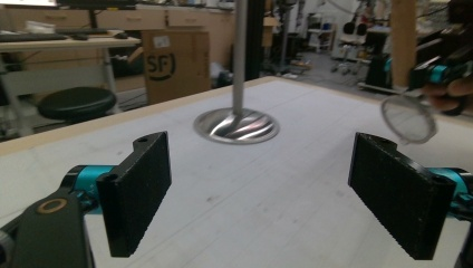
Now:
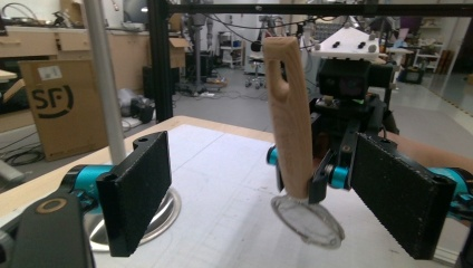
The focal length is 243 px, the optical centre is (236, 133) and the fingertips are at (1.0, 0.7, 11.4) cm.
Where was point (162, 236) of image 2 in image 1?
[266, 142]
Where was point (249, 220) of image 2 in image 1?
[340, 146]
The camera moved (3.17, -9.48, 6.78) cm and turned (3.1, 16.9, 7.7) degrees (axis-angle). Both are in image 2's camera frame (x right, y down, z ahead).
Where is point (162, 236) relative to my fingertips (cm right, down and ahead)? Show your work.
Same point in image 1: (266, 142)
Lens distortion: small
Without the rotation = (266, 142) rotated by (-3.1, -16.9, -7.7) degrees = (196, 156)
Disparity in y = 156 - 236 = -80 px
Pixels from centre = 156 - 133 = 23 px
Depth = (focal length · move down - pixels from centre · move ahead) / disparity = (243 · (-9.48) - 23 · 6.78) / (-80) = (-2303.64 - 155.94) / (-80) = -2459.58 / (-80) = 30.7 cm
Right of the camera = (x - centre x) · depth / focal length = (162 - 236) · 30.7 / 243 = -9.3 cm
Down from the camera = (y - centre y) · depth / focal length = (236 - 133) · 30.7 / 243 = 13.0 cm
From the fingertips = (right, down, depth) - fingertips = (-9.3, 13.0, 30.7) - (1.0, 0.7, 11.4) = (-10.3, 12.3, 19.3) cm
Between the fingers? no
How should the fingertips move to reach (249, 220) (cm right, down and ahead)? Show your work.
Same point in image 1: (340, 146)
Lens distortion: small
Without the rotation = (340, 146) rotated by (-3.1, -16.9, -7.7) degrees = (265, 149)
Disparity in y = 149 - 220 = -71 px
Pixels from centre = 149 - 133 = 16 px
Depth = (focal length · move down - pixels from centre · move ahead) / disparity = (243 · (-9.48) - 16 · 6.78) / (-71) = (-2303.64 - 108.48) / (-71) = -2412.12 / (-71) = 34.0 cm
Right of the camera = (x - centre x) · depth / focal length = (249 - 236) · 34.0 / 243 = 1.8 cm
Down from the camera = (y - centre y) · depth / focal length = (220 - 133) · 34.0 / 243 = 12.2 cm
From the fingertips = (right, down, depth) - fingertips = (1.8, 12.2, 34.0) - (1.0, 0.7, 11.4) = (0.8, 11.5, 22.6) cm
Between the fingers? no
